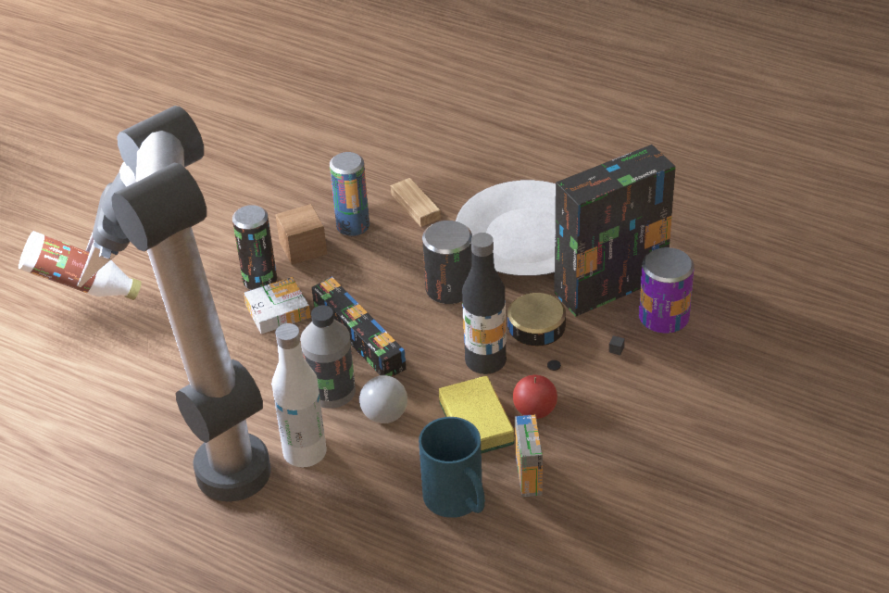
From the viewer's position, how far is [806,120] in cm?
272.8

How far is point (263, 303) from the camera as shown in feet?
7.924

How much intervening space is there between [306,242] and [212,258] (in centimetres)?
15.6

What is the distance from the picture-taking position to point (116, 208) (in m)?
1.936

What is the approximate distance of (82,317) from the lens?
2.446m

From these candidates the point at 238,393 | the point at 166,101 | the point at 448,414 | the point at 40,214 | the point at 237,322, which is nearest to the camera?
the point at 238,393

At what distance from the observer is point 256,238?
94.33 inches

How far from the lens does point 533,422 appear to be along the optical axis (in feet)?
7.044

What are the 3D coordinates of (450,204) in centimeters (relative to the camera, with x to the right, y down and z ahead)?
(1.0, -14.8, 260.5)

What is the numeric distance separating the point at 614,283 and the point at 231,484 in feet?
2.133

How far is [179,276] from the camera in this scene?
1.962 m

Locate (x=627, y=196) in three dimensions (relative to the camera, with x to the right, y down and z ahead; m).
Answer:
(0.260, -0.141, 2.298)

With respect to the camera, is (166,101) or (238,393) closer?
(238,393)

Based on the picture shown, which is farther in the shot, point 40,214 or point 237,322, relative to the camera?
point 40,214

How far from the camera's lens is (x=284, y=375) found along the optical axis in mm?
2108

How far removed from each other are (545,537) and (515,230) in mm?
606

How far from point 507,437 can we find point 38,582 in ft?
2.119
